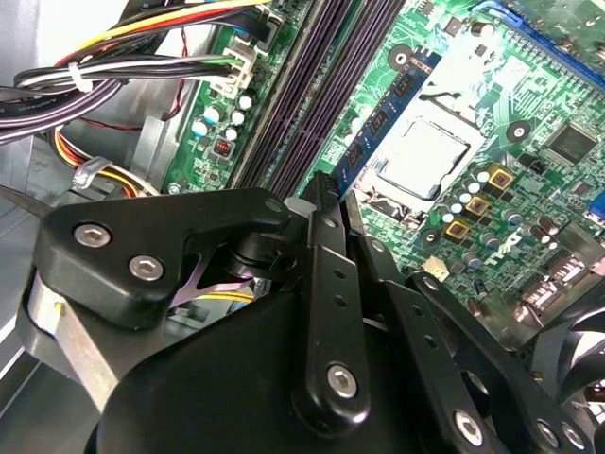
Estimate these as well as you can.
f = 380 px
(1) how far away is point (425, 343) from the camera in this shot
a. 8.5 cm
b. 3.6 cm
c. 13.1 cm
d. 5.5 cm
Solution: a. 8.5 cm
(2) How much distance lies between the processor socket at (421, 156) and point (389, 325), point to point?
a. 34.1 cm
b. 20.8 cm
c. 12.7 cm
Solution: c. 12.7 cm
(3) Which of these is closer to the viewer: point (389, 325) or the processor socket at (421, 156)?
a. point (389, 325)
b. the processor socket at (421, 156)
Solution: a. point (389, 325)
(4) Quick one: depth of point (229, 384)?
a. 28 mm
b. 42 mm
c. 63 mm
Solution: c. 63 mm
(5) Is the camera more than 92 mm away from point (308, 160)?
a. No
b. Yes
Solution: b. Yes
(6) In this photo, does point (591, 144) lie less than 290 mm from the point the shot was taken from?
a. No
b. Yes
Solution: b. Yes
